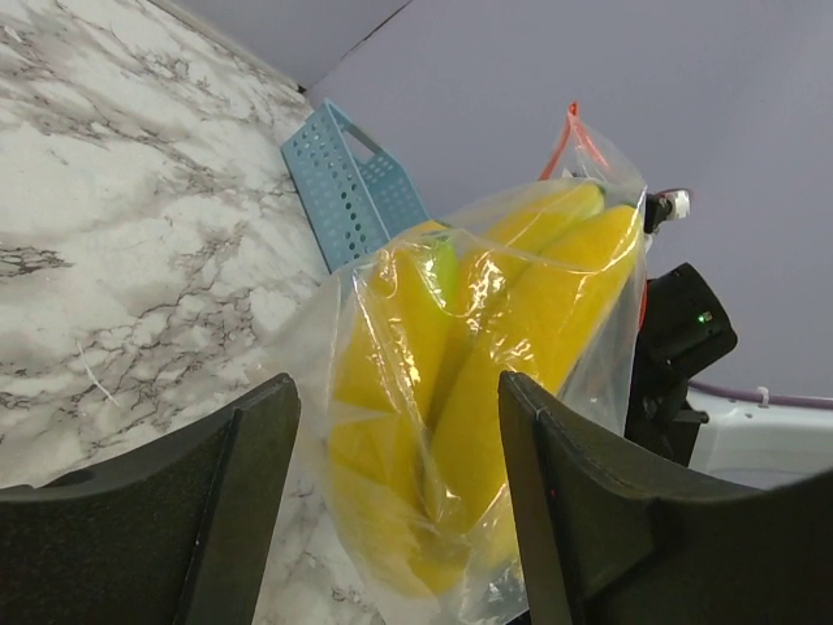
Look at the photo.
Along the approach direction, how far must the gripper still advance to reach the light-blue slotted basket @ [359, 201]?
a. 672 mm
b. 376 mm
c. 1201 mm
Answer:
b
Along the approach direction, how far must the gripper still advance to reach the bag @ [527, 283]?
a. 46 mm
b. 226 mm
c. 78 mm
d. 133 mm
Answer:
a
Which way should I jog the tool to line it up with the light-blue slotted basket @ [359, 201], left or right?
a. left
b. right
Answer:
a
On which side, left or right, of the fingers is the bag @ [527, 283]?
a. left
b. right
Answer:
b
